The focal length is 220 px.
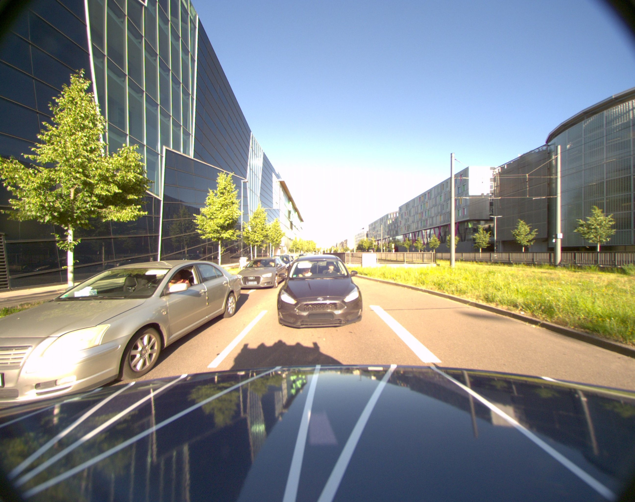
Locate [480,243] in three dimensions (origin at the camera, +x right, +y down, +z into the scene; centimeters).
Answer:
(3544, -213, 4898)

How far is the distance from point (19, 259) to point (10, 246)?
1.78 ft

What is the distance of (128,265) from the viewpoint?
13845mm

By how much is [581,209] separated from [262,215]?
5258 centimetres

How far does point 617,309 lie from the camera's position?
16.7ft

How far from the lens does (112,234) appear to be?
41.9ft

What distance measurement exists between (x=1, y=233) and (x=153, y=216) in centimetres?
792

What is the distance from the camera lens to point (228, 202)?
16147mm

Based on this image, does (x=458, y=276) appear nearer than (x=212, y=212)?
Yes

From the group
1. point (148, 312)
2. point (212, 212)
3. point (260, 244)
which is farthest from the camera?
point (260, 244)

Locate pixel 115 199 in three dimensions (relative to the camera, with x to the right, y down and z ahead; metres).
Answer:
(-7.13, -1.87, 7.81)

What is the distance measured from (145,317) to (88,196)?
6734 mm

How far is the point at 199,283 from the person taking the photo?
521 centimetres

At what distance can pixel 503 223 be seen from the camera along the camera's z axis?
2243 inches

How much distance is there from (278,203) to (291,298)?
203 feet

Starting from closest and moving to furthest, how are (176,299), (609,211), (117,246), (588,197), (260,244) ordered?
(176,299)
(117,246)
(260,244)
(609,211)
(588,197)

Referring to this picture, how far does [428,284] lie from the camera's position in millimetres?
9367

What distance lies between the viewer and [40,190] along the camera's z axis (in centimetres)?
640

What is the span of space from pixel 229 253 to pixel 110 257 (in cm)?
1674

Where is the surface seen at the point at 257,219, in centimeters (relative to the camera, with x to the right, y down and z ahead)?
(-733, -403, 2681)

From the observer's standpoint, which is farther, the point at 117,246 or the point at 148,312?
the point at 117,246

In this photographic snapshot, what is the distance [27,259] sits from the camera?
29.7ft
